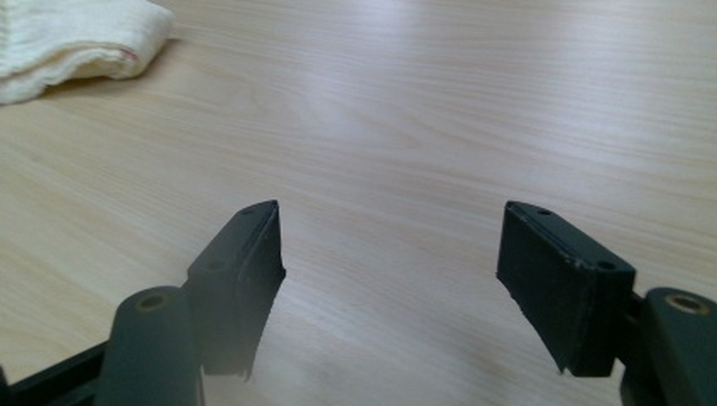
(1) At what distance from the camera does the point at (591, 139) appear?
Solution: approx. 17.9 cm
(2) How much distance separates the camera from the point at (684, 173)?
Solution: approx. 16.0 cm
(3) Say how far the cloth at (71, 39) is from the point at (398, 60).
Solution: approx. 21.8 cm
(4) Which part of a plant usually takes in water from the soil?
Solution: The roots usually take in water from the soil.
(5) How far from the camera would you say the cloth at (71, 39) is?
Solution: approx. 24.4 cm
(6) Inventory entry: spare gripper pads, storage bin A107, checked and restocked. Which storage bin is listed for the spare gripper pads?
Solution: The spare gripper pads are listed in storage bin A107.
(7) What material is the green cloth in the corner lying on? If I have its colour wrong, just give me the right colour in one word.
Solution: Cream.
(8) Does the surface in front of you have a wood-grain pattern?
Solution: Yes, the surface has a light wood-grain pattern.
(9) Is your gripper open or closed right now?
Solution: My gripper is open.
